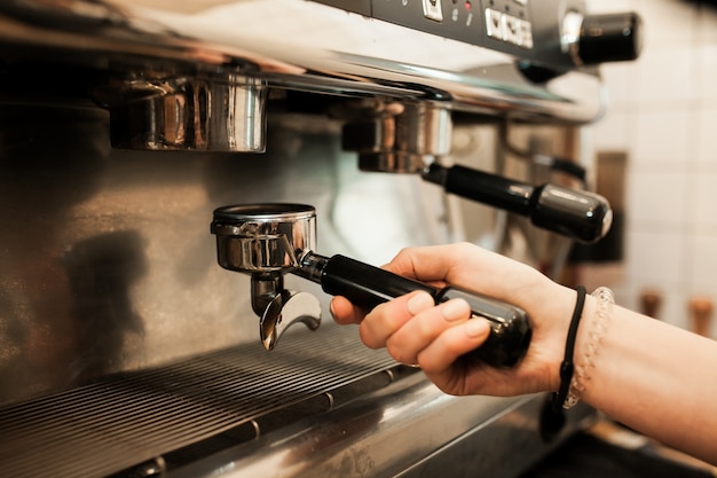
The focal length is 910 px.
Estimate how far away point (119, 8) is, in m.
0.363
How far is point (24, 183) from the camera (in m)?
0.489
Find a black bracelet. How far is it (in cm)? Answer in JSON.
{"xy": [568, 353], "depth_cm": 47.6}
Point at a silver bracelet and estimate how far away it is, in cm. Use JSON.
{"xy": [590, 345], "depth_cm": 48.7}
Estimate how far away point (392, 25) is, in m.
0.468
